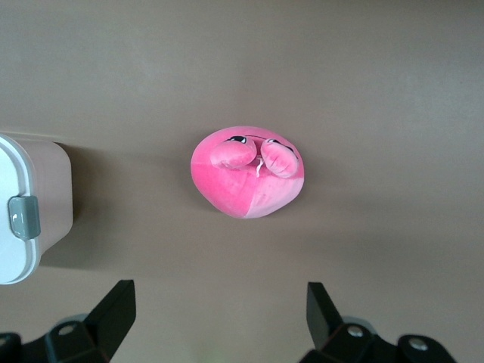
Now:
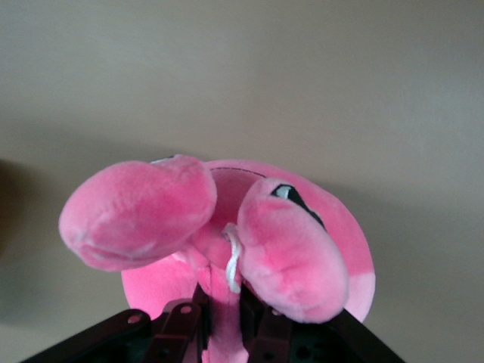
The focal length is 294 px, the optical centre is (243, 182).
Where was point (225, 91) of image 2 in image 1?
[224, 85]
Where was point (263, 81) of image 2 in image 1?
[247, 76]
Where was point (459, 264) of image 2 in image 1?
[391, 183]
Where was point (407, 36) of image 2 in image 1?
[334, 38]
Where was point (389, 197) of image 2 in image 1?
[338, 142]
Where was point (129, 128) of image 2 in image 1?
[163, 116]
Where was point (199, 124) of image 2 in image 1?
[209, 108]
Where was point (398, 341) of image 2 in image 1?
[360, 244]
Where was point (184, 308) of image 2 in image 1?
on the gripper
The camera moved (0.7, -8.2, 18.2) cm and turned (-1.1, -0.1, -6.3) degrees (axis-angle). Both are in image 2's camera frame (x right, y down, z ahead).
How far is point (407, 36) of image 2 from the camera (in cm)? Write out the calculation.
In image 1: (334, 38)
Lens distortion: small
With the camera's turn undone = (334, 38) rotated by (1.1, 0.1, 6.3) degrees = (351, 42)
Shift in x = 351 - 407 = -56 px
Pixels from centre = 351 - 243 = 108 px
Depth = (focal length * move right - pixels from centre * move ahead) / shift = (294 * 0.7 - 108 * 18.2) / (-56) = (205.8 - 1965.6) / (-56) = -1759.8 / (-56) = 31.4 cm
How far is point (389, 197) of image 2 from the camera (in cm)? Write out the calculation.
In image 1: (338, 142)
Lens distortion: small
With the camera's turn undone = (338, 142) rotated by (1.1, 0.1, 6.3) degrees = (343, 147)
Shift in y = 147 - 197 = -50 px
Pixels from centre = 147 - 182 = -35 px
Depth = (focal length * move down - pixels from centre * move ahead) / shift = (294 * (-8.2) - (-35) * 18.2) / (-50) = (-2410.8 - (-637)) / (-50) = -1773.8 / (-50) = 35.5 cm
